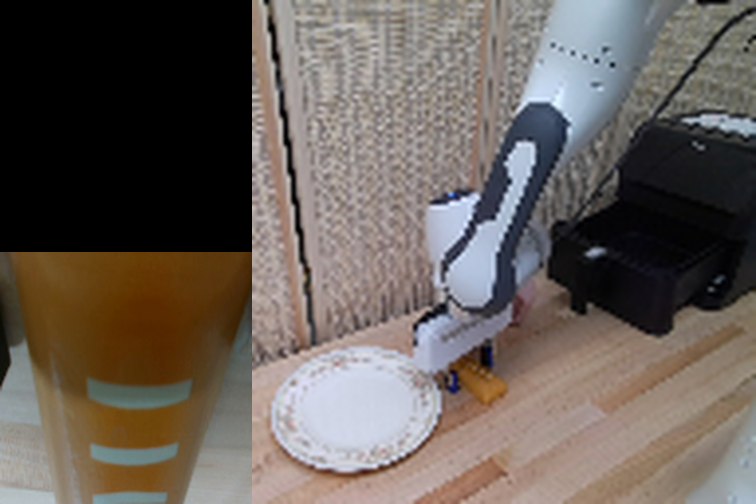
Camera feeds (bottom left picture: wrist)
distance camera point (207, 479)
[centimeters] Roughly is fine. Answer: 13 cm.
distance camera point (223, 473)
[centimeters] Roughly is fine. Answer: 13 cm.
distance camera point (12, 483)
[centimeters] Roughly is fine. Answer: 13 cm.
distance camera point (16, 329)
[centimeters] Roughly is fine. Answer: 8 cm.
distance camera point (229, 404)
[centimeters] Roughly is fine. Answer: 10 cm.
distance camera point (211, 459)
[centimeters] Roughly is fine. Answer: 12 cm.
